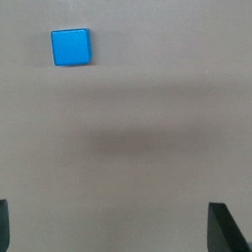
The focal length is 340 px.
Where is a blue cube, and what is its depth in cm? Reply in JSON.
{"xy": [71, 47], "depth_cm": 48.8}
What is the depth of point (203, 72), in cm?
54.0
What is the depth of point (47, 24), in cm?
52.2
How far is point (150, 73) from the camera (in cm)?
53.9
